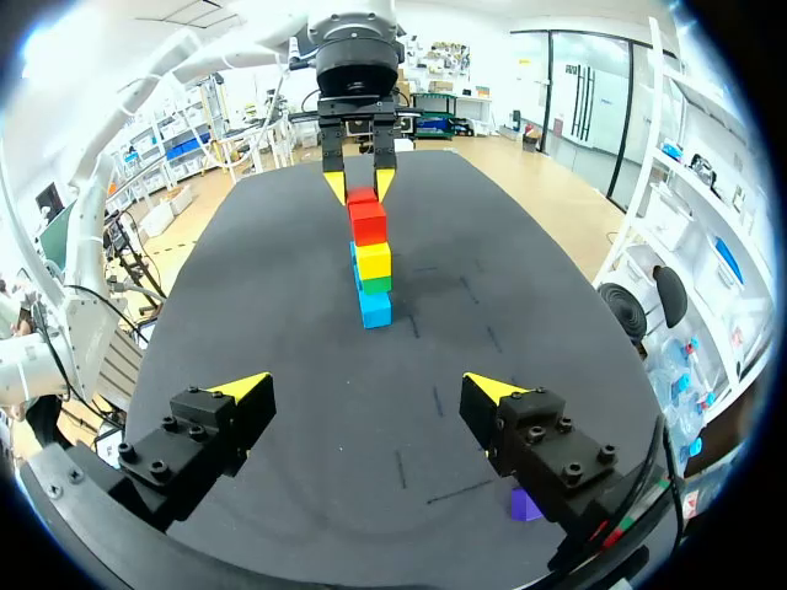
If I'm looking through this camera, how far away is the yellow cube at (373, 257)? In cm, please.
23.4 cm

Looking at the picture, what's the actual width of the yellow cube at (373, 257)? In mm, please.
29 mm

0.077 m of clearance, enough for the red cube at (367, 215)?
Yes

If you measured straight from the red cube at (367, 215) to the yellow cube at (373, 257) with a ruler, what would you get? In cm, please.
3.8 cm

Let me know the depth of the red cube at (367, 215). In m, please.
0.221 m

